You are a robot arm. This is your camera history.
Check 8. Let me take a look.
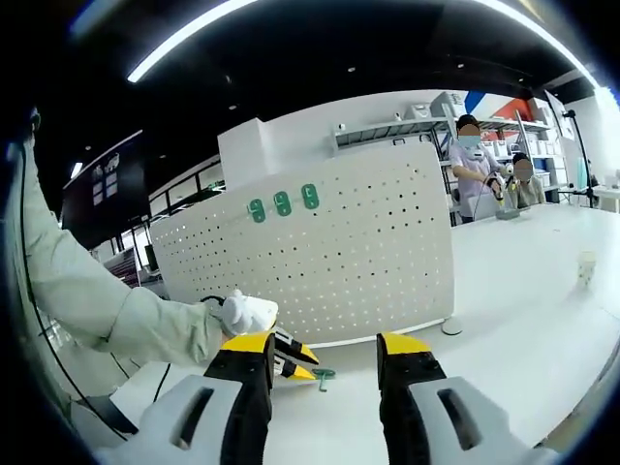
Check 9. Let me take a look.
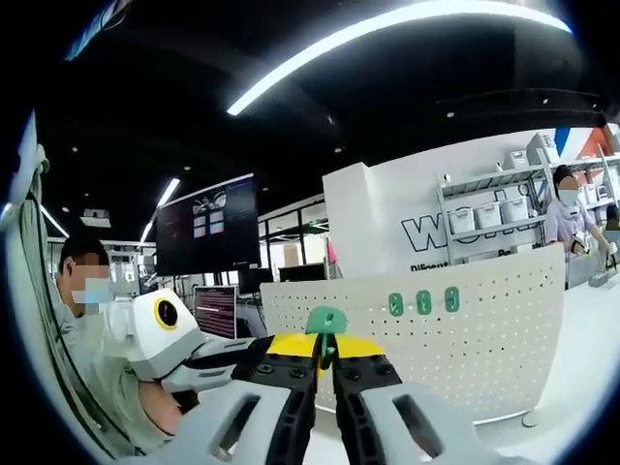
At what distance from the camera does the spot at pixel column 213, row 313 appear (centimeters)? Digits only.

76.0

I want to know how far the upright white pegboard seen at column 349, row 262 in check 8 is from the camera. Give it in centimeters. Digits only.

36.6

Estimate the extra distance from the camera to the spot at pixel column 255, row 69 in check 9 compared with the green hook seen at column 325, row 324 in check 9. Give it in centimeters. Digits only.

120.0

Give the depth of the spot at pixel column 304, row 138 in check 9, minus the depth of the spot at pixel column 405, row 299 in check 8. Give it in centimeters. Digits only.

217.9

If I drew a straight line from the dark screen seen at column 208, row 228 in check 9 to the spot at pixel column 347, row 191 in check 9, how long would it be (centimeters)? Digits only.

251.3

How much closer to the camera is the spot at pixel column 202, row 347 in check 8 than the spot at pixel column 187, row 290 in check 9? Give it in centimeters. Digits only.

378.7

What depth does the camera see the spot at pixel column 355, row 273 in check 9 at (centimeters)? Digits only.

283.4

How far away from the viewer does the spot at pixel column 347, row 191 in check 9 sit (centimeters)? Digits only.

299.7

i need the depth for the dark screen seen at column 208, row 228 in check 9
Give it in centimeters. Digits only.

71.7

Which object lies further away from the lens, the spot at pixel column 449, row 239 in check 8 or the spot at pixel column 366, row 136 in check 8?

spot at pixel column 366, row 136 in check 8

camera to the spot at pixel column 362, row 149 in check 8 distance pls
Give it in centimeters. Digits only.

267.5

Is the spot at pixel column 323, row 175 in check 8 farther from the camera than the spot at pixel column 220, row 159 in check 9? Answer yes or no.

no

